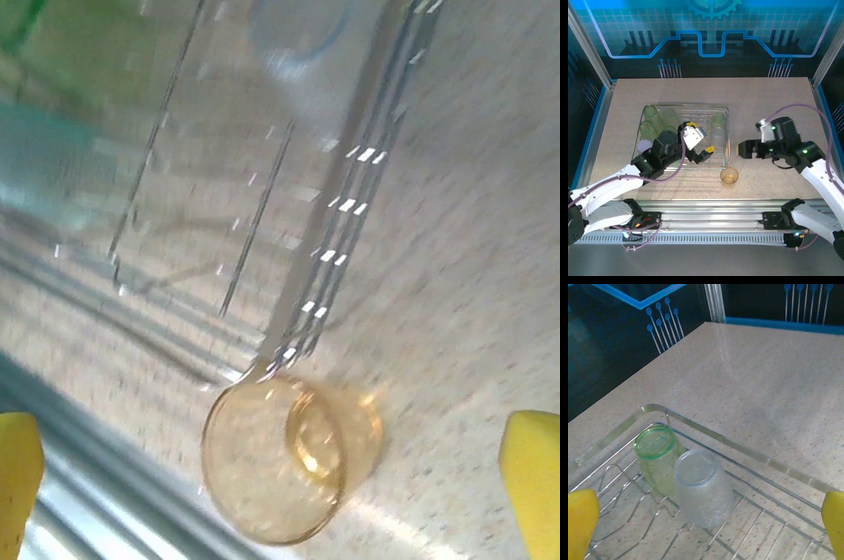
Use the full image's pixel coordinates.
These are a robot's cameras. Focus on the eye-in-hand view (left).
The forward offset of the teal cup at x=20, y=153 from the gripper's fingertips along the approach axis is 24.5 centimetres.
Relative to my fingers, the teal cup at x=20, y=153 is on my left.
